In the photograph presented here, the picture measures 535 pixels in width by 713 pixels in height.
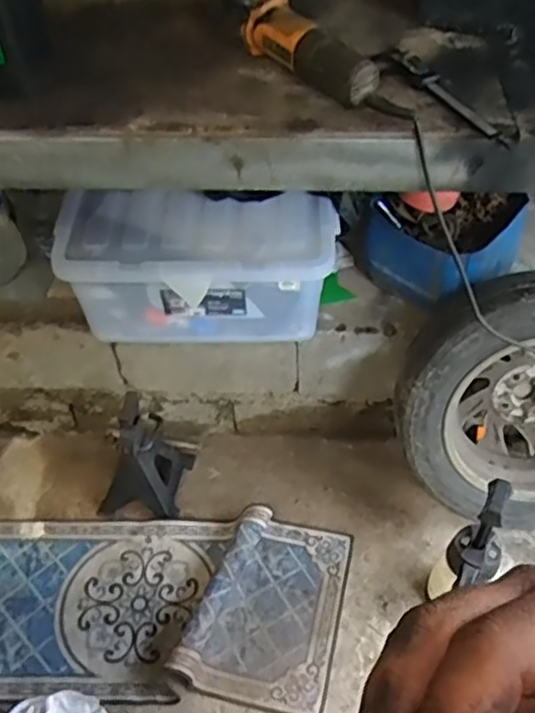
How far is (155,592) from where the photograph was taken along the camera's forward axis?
1464 mm

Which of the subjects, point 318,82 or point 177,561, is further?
point 177,561

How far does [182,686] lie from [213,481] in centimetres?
49.4

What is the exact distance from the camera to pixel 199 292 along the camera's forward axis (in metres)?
1.305

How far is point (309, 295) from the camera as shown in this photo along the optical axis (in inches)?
53.49

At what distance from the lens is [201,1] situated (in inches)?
42.46

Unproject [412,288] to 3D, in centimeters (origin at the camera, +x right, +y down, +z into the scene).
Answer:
(31.3, -14.6, 146.3)

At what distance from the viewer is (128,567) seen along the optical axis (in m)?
1.501

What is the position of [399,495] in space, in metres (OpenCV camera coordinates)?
(0.309, 0.327, 1.574)

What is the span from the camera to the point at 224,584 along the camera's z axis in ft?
4.504

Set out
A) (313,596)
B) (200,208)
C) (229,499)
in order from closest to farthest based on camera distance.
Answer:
(200,208) < (313,596) < (229,499)

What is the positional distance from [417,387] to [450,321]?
150mm

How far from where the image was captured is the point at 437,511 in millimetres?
1554

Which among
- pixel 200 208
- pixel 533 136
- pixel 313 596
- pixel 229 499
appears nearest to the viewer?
pixel 533 136

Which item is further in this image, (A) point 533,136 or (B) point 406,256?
(B) point 406,256

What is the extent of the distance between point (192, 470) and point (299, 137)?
1047mm

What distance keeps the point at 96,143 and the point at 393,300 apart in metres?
0.840

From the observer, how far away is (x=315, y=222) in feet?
4.276

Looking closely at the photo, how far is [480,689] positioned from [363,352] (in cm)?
131.1

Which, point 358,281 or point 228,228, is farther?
point 358,281

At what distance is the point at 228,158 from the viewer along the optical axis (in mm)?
846

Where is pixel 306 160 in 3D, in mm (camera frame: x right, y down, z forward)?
(48, -242, 843)

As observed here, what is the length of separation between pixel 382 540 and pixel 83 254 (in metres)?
0.898
